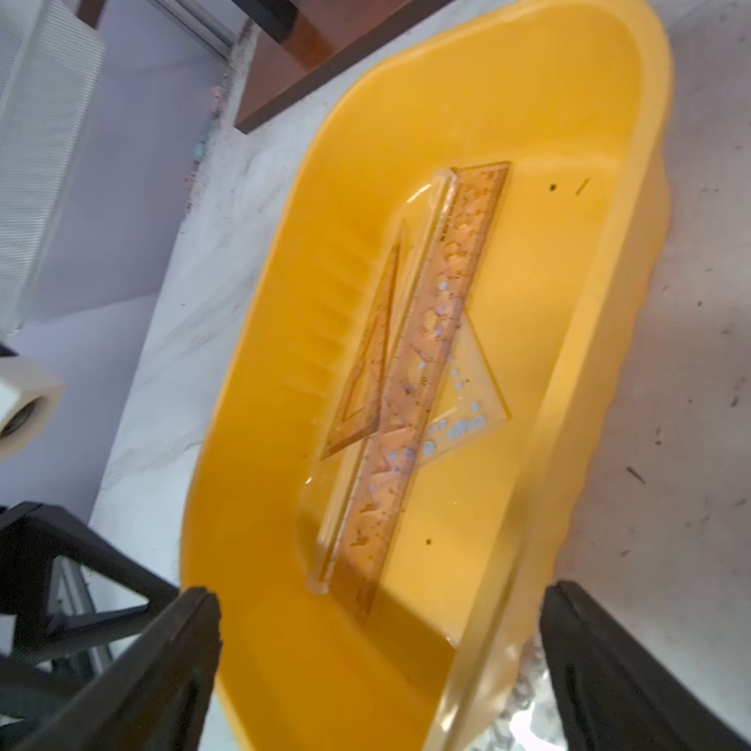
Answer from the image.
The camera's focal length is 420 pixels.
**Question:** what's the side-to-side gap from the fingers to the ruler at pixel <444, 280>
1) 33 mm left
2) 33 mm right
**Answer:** 2

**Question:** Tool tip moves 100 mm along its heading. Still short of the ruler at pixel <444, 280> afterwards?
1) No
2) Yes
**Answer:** 2

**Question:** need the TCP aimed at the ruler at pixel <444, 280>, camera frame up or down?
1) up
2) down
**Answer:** 1

